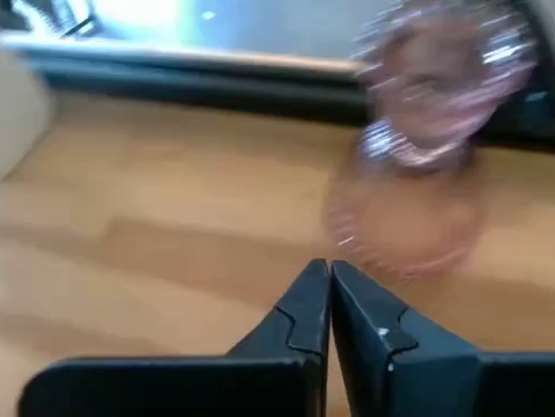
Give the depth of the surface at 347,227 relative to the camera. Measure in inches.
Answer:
approx. 6.6 in
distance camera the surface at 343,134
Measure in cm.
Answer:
approx. 18.8 cm
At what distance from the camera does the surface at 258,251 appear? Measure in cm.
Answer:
approx. 17.3 cm
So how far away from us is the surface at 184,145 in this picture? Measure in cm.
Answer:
approx. 20.6 cm
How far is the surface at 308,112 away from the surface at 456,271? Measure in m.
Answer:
approx. 0.103 m
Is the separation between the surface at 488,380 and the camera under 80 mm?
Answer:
yes
